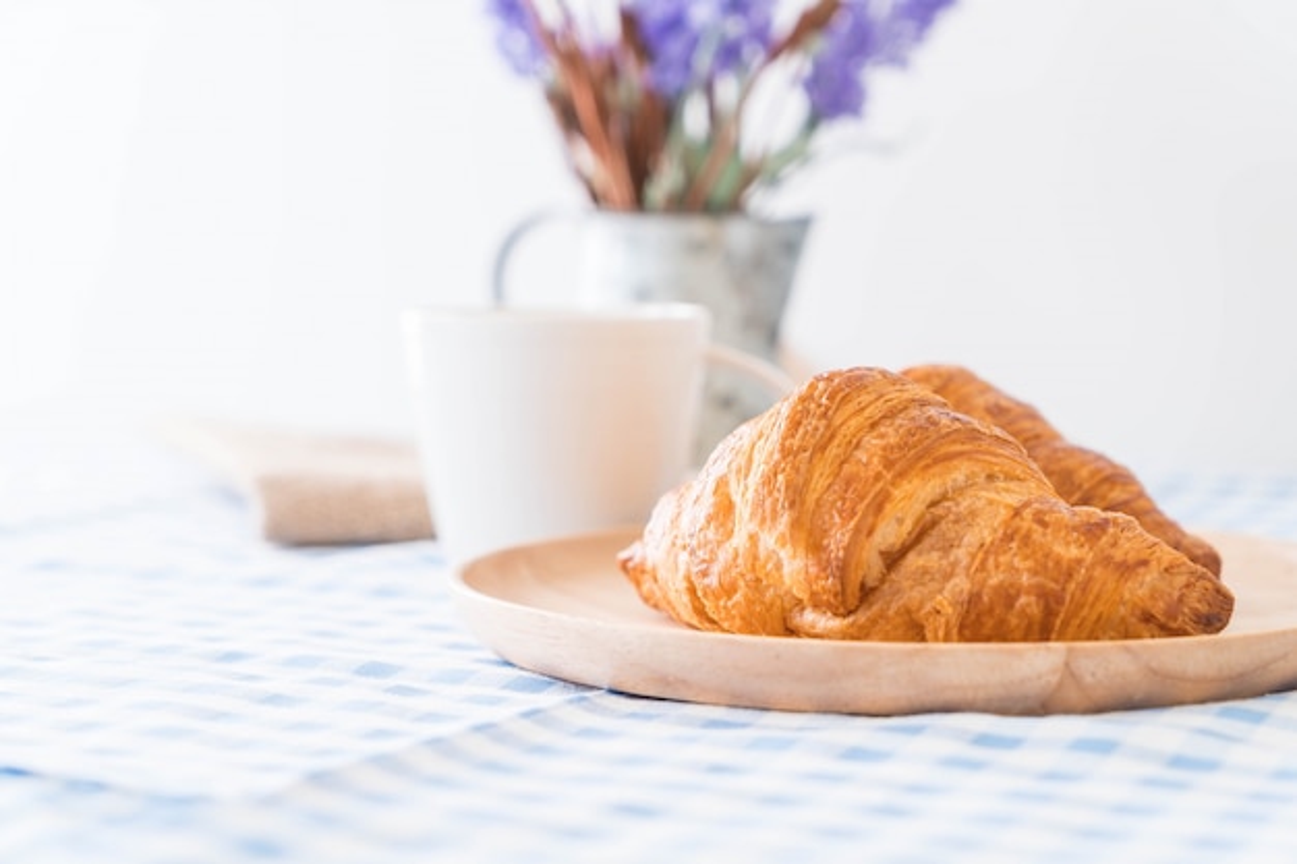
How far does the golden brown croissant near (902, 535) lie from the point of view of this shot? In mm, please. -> About 651 millimeters from the camera.
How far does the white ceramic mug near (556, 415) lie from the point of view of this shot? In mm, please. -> About 820 millimeters from the camera.
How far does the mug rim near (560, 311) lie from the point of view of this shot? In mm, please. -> About 845 millimeters from the camera.
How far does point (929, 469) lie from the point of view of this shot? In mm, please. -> About 652 millimeters from the camera.
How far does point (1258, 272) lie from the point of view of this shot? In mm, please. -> About 1208 millimeters from the camera.
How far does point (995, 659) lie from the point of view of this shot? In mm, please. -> About 625 millimeters from the camera.
